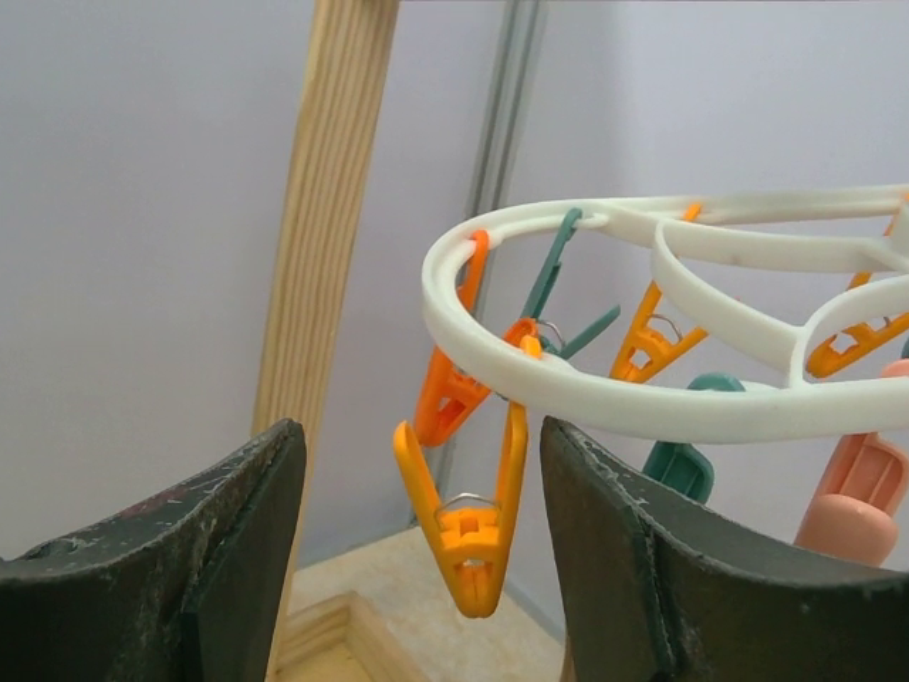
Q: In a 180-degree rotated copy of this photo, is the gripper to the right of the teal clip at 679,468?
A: yes
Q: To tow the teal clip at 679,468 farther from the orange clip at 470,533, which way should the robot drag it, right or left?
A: right
